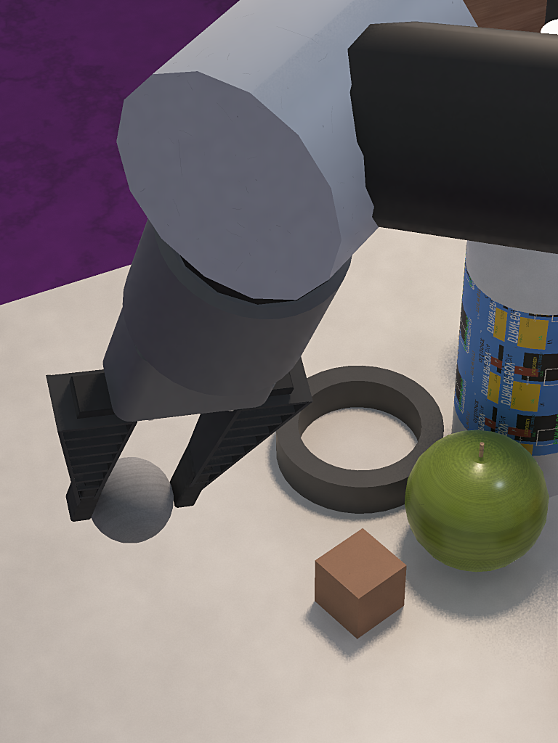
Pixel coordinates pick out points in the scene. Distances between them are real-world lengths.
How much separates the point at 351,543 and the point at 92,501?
0.281 meters

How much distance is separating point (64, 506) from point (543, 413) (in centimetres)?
29.5

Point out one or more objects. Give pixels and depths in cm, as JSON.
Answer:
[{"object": "ball", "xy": [134, 501], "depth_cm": 89.5}]

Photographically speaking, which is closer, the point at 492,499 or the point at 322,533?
the point at 492,499

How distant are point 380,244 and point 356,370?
151mm

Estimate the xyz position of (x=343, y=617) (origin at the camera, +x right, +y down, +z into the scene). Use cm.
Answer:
(3.7, 14.1, 113.1)

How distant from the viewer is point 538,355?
1.117 m

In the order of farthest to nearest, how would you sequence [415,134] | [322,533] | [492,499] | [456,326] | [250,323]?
1. [456,326]
2. [322,533]
3. [492,499]
4. [250,323]
5. [415,134]

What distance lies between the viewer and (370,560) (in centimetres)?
112.4

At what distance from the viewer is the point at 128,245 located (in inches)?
95.82

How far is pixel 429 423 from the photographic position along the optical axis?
121.7 centimetres

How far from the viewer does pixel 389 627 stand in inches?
44.75

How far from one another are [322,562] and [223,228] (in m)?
0.526

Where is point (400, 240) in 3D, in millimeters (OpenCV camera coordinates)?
(84, -91, 1375)

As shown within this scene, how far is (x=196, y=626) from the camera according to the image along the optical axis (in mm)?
1138

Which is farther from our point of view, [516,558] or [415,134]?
[516,558]

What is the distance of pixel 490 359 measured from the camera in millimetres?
1134

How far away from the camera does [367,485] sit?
118.2 centimetres
